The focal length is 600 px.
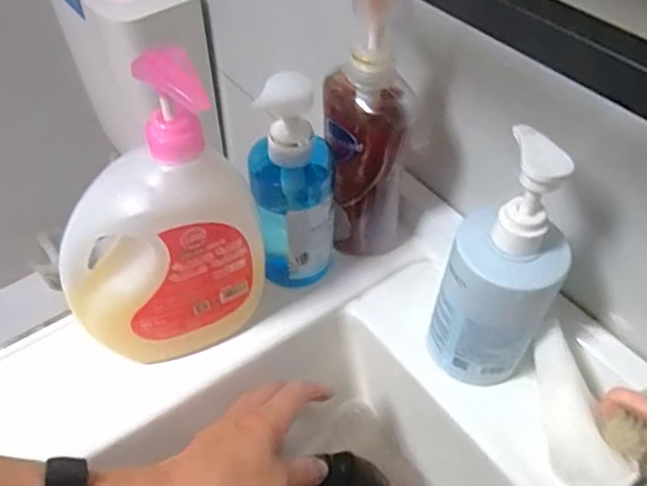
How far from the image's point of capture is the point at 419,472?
0.523 m

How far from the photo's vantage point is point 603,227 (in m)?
0.432

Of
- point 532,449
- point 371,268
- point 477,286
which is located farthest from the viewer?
point 371,268

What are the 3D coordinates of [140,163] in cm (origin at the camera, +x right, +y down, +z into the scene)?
(-11.6, -5.0, 37.3)

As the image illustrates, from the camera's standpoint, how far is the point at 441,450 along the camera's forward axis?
0.504 meters

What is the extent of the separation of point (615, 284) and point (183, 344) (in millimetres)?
328

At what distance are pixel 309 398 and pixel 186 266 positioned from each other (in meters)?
0.131

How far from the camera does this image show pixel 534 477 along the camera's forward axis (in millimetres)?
430

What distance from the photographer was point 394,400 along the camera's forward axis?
0.525 m

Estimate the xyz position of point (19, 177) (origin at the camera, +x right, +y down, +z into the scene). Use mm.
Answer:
(-731, -158, 1391)

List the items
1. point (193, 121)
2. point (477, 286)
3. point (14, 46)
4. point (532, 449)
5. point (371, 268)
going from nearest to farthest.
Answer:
point (193, 121)
point (477, 286)
point (532, 449)
point (371, 268)
point (14, 46)

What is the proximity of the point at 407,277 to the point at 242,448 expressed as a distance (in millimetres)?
234

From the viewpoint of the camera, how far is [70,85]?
48.84 inches

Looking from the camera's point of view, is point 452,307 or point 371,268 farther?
point 371,268

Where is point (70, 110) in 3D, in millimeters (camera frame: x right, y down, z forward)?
(-560, -294, 1291)

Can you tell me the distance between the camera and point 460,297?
416mm

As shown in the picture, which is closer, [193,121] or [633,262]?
[193,121]

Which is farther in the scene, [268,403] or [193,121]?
[268,403]

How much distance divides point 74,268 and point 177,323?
8.8 cm

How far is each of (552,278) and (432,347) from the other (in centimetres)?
12.8

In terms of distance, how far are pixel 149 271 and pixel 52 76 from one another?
39.49 inches

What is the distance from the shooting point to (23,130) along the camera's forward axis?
4.307ft

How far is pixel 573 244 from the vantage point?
44.8 centimetres
